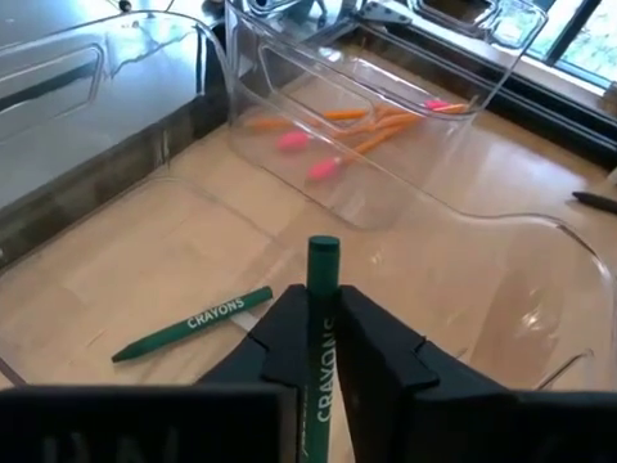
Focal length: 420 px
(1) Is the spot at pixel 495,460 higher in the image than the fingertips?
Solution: no
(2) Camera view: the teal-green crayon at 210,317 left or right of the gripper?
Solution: left
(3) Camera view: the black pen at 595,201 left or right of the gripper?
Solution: right
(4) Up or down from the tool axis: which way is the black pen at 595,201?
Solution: down
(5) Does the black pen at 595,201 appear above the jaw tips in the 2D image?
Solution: yes
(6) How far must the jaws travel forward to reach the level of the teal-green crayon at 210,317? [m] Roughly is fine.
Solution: 0.10
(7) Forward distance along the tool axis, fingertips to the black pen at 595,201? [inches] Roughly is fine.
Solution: 10
